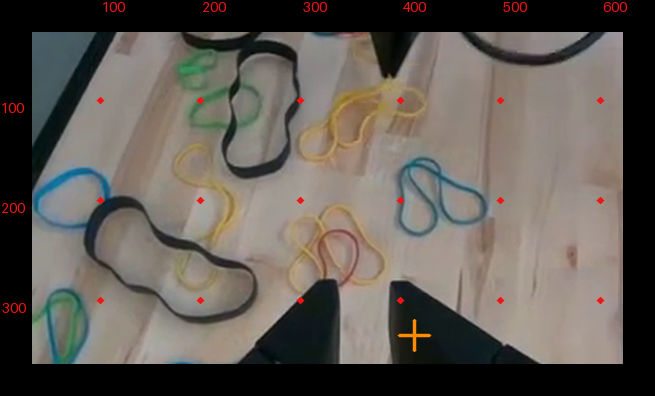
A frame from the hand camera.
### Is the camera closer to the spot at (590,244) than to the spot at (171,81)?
Yes

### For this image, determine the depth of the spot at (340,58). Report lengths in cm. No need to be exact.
Around 50 cm

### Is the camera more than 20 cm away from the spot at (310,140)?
Yes

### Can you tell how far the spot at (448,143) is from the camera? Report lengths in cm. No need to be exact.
Around 45 cm

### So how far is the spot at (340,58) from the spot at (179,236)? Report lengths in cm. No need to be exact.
Around 23 cm

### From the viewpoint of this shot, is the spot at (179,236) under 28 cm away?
No

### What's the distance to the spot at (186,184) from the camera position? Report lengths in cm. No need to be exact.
Around 43 cm

